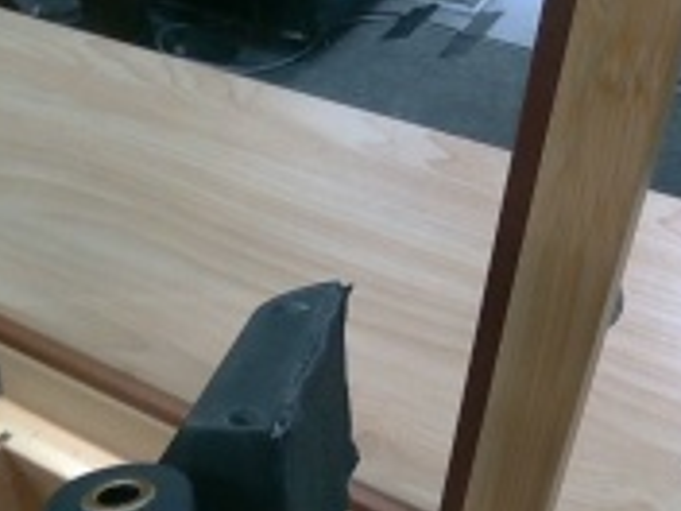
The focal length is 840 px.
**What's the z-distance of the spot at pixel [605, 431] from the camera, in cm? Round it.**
31 cm.

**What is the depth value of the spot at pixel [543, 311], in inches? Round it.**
6 in.

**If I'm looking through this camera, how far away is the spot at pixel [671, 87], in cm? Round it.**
13 cm.

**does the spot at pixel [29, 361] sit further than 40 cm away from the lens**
No.

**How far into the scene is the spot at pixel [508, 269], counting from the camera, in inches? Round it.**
6 in.

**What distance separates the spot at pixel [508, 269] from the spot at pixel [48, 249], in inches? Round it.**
7 in.

